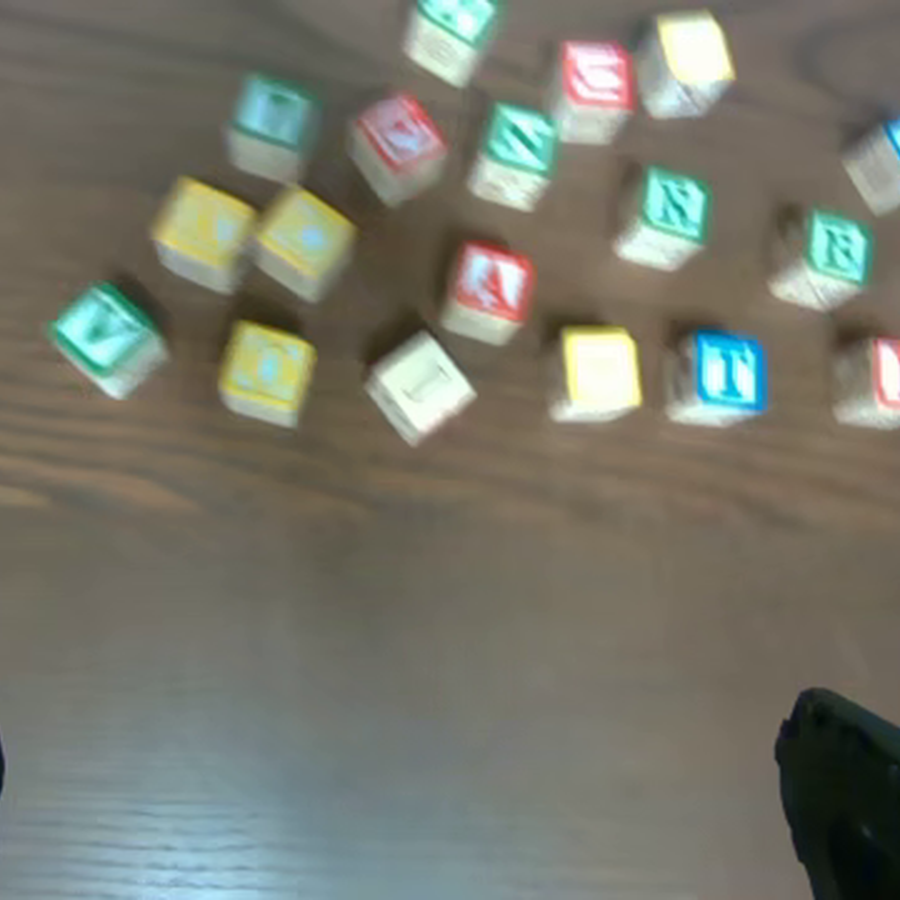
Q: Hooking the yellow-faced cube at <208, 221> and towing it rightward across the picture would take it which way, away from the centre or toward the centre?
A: Toward the centre.
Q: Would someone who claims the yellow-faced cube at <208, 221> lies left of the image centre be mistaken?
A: No.
